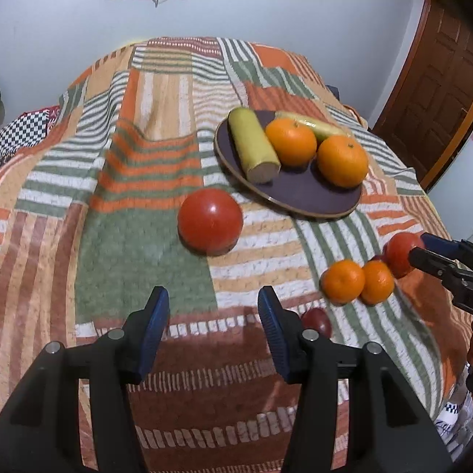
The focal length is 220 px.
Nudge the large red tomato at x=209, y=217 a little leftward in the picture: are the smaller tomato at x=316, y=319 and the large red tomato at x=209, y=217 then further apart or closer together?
further apart
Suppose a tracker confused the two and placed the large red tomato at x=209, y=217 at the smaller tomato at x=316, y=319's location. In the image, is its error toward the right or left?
right
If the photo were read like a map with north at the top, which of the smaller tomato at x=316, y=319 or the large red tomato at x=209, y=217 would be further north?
the large red tomato
